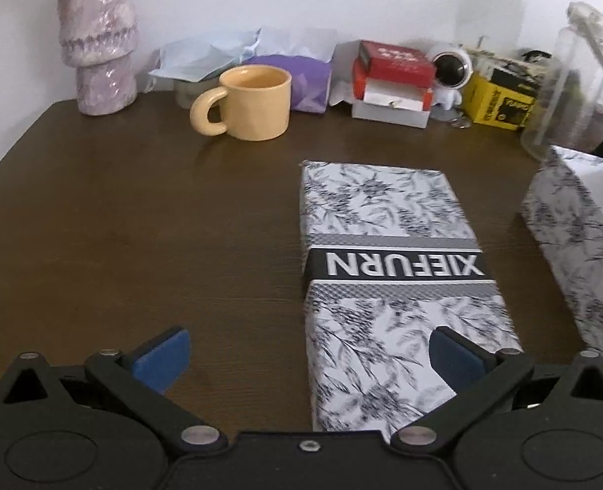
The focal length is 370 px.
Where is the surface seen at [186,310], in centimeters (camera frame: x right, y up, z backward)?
(-8.8, -5.0, -27.5)

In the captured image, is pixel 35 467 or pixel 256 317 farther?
pixel 256 317

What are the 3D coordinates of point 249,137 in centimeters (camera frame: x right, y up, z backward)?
(-6.4, 13.2, -44.2)

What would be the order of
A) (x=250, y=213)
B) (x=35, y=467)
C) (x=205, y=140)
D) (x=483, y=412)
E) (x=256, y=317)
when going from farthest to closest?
(x=205, y=140) > (x=250, y=213) > (x=256, y=317) > (x=483, y=412) > (x=35, y=467)

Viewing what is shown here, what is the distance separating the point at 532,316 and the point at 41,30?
0.76 meters

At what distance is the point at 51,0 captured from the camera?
0.38 meters

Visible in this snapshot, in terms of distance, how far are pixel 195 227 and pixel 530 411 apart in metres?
0.32

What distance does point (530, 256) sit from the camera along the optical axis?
1.128 feet

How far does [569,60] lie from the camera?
35.4cm

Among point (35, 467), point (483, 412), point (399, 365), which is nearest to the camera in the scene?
point (35, 467)

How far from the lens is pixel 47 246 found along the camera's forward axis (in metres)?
0.31

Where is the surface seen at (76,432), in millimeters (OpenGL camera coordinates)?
(-44, -36, -56)

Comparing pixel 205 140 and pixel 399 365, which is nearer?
pixel 399 365

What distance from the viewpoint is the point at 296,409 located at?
0.23m

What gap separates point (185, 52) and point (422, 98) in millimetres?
352

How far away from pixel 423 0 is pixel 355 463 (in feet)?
1.94

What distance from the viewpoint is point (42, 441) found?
0.05 metres

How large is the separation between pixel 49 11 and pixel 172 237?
45.3 centimetres

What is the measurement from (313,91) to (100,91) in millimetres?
315

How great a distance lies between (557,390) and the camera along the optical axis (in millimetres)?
67

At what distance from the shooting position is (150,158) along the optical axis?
407mm

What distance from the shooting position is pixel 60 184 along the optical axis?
0.37m

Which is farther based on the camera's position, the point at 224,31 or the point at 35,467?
the point at 224,31
